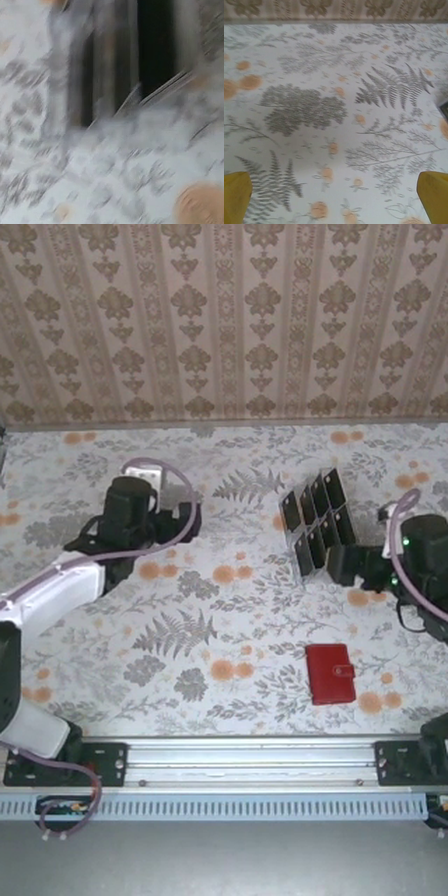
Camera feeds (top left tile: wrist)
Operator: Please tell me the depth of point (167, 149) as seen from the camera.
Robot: about 0.291m
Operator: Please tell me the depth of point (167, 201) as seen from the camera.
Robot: about 0.282m
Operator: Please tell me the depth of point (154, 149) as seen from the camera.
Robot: about 0.293m
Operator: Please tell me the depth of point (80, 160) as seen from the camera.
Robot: about 0.300m
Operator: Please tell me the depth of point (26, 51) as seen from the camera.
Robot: about 0.336m
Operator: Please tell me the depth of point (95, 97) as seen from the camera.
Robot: about 0.311m
